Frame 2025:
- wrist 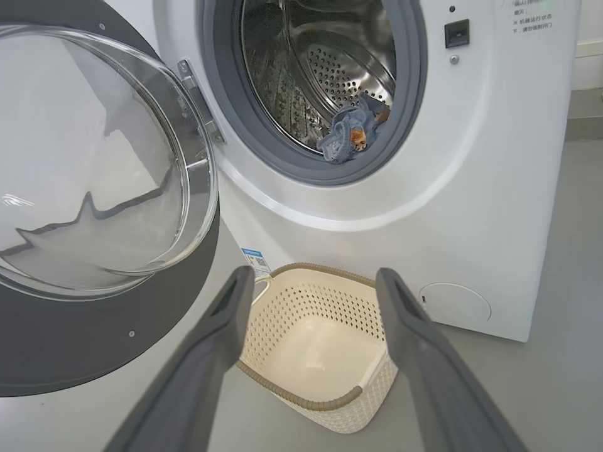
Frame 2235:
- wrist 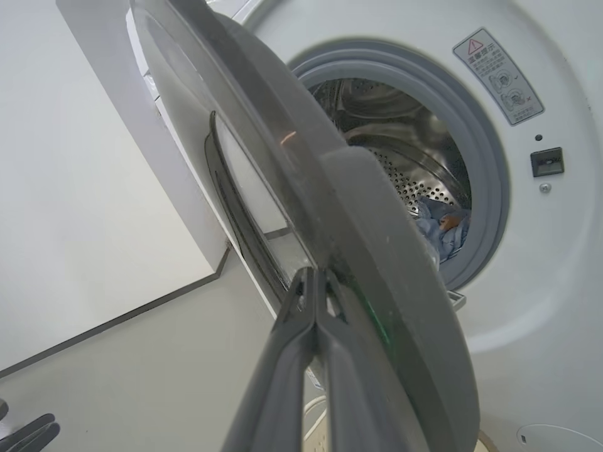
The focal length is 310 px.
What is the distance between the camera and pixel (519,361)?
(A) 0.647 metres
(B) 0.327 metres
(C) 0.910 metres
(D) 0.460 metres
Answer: (B) 0.327 metres
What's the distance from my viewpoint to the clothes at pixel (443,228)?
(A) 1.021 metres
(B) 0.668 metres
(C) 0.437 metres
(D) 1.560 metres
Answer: (C) 0.437 metres
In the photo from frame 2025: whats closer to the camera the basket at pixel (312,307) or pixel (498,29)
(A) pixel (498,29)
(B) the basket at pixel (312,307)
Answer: (A) pixel (498,29)
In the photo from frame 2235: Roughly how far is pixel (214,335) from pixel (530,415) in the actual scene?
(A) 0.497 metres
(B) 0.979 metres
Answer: (B) 0.979 metres
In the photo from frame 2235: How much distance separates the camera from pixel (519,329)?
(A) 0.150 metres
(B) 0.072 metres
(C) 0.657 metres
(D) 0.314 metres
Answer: (D) 0.314 metres
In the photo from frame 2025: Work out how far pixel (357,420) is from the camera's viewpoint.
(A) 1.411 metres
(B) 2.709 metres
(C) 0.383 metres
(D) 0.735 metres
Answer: (C) 0.383 metres
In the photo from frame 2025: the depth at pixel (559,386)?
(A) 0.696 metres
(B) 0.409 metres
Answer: (B) 0.409 metres
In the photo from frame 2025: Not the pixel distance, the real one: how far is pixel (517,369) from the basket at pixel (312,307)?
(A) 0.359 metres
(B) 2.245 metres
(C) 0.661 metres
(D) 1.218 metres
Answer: (A) 0.359 metres
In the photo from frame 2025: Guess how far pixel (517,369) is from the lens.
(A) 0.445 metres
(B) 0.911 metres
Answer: (A) 0.445 metres
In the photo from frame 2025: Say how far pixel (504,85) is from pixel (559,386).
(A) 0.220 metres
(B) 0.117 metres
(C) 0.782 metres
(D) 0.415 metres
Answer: (D) 0.415 metres
